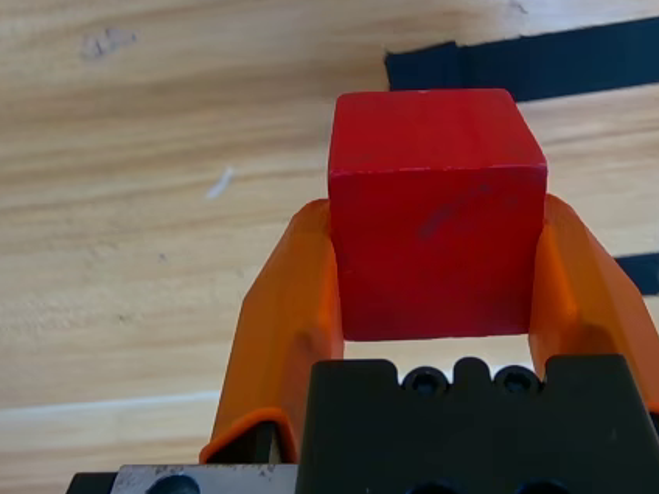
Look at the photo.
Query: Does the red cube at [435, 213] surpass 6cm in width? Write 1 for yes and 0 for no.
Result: 0
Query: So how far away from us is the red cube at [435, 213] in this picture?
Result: Along the camera's viewing axis, the red cube at [435, 213] is 4.4in out.
